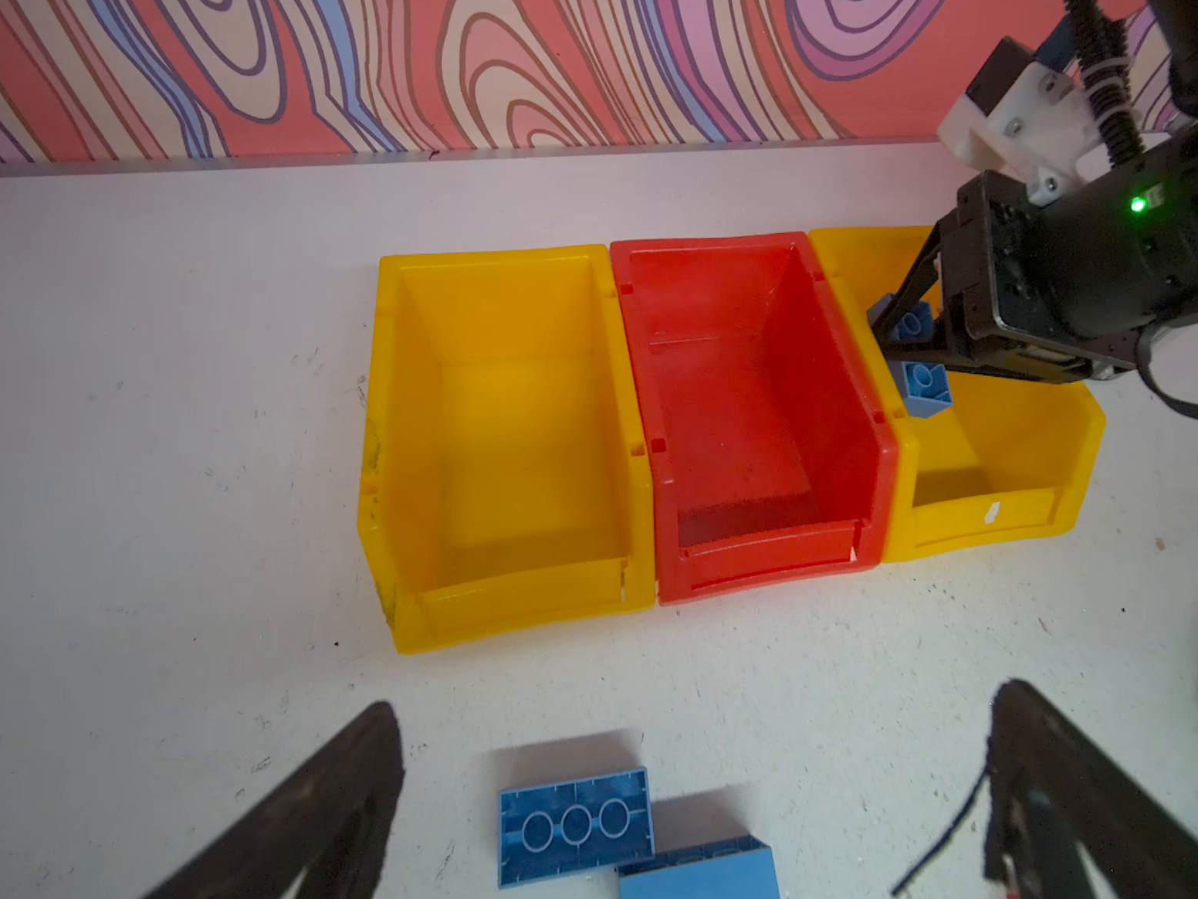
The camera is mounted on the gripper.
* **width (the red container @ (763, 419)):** 11.9 centimetres.
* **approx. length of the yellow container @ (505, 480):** 18.2 centimetres.
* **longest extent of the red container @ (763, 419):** 18.1 centimetres.
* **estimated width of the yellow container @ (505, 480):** 12.0 centimetres.
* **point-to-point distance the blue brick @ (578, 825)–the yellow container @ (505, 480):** 16.4 centimetres.
